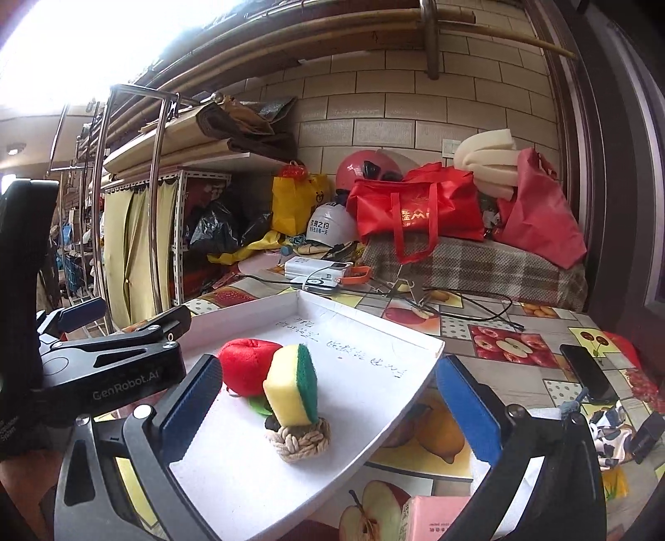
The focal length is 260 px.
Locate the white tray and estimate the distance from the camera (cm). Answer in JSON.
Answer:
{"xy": [373, 333], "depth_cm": 33.4}

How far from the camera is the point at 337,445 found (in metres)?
0.175

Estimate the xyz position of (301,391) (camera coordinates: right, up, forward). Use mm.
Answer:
(-18, -72, 158)

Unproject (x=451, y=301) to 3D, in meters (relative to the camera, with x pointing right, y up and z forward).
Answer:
(0.267, -0.043, 0.517)

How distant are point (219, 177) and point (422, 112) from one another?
954 mm

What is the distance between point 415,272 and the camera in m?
0.713

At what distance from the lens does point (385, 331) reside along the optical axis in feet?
1.060

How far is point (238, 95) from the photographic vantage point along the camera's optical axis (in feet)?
3.782

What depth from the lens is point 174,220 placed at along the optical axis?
0.903m

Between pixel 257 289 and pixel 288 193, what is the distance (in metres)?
0.490

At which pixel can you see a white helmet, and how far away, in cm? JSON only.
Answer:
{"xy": [330, 225], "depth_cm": 87.3}

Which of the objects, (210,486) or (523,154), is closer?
(210,486)

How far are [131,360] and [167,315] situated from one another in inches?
1.97

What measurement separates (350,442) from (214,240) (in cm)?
93.6

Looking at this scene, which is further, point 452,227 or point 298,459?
point 452,227

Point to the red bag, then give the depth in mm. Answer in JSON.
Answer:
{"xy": [415, 208], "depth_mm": 662}

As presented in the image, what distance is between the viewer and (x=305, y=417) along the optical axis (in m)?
0.162

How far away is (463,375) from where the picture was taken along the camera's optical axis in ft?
0.284

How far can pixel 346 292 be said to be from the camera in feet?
1.795
